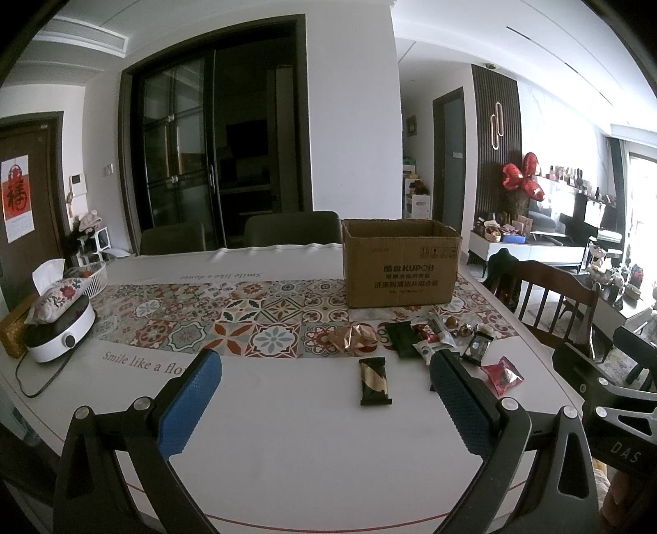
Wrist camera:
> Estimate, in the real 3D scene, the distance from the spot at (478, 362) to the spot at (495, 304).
0.228 metres.
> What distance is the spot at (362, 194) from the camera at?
1.564 metres.
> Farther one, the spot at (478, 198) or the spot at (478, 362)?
The spot at (478, 198).
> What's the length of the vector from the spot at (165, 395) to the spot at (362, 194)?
1.637 metres.
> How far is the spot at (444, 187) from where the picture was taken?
3.176 metres.
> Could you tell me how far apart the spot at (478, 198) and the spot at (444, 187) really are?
1.023 metres.
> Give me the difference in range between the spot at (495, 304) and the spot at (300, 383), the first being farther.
0.147 metres.
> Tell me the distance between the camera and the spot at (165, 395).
0.069 metres.
